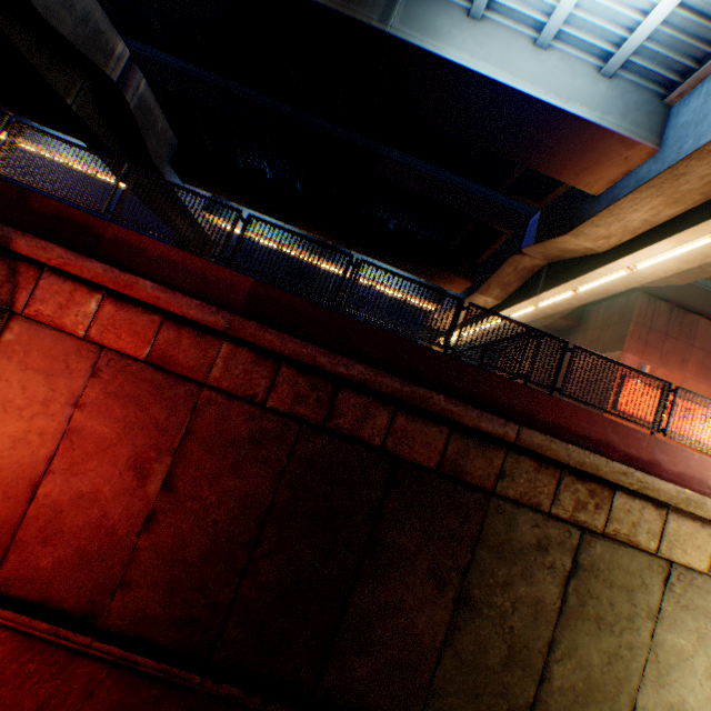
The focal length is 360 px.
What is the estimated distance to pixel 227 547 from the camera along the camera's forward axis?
6602 millimetres

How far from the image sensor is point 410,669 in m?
6.67

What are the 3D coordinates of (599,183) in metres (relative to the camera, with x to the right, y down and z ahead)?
(7.05, -4.96, 10.27)

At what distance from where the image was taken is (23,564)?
20.6ft

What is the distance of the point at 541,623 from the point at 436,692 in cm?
240

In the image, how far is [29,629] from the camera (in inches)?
238

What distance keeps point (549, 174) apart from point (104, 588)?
578 inches

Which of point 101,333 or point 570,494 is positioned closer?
point 101,333

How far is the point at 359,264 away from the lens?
24.8 ft

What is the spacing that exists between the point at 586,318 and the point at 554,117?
45.6 feet

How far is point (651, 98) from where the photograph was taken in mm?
8828

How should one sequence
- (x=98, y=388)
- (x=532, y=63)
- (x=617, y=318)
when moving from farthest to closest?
1. (x=617, y=318)
2. (x=532, y=63)
3. (x=98, y=388)

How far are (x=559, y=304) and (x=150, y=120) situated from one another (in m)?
20.4

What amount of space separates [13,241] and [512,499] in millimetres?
10728

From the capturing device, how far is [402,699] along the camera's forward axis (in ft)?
21.7

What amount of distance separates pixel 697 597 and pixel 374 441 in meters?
7.34

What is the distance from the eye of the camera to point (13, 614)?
6090 mm

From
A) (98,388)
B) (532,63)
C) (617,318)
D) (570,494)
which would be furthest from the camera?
(617,318)

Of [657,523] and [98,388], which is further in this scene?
[657,523]

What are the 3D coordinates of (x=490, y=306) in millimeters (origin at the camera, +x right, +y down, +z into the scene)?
(7445, -2727, 19609)

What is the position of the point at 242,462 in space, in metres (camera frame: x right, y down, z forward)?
(-2.15, 2.04, 6.78)

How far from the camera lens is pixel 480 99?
9.13 metres
